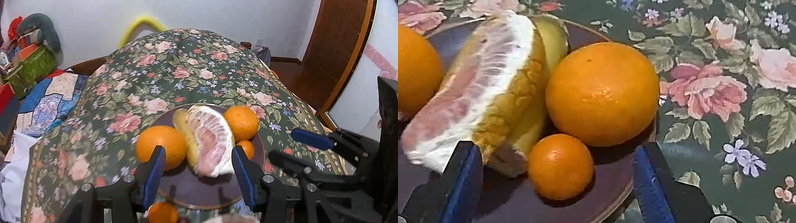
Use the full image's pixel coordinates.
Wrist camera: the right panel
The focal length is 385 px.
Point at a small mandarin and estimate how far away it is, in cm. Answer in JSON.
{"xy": [560, 166], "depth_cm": 18.1}
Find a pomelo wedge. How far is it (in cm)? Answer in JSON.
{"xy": [473, 107], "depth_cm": 17.6}
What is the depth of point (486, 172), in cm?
21.1
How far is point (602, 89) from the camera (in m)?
0.19
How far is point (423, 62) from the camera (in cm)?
21.5
